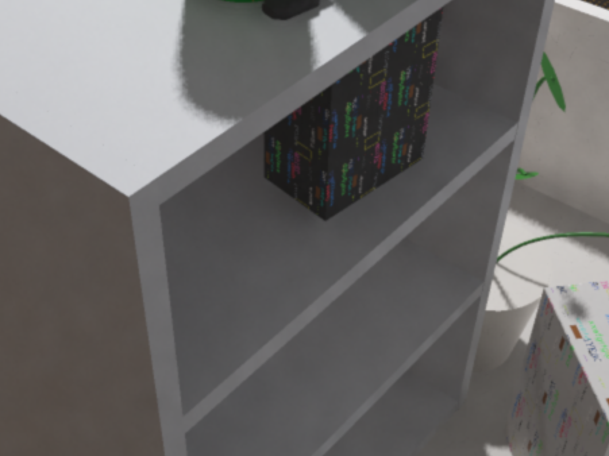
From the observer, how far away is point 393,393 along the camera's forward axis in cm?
100.0

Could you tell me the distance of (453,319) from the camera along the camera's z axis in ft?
2.795

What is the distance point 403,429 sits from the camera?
0.968 m

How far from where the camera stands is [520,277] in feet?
3.208

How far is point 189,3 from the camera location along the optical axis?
529mm

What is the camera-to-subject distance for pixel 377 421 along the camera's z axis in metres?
0.974

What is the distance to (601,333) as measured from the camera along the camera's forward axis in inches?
31.62

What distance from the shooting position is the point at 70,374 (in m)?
0.582

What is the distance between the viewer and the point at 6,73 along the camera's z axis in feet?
1.569
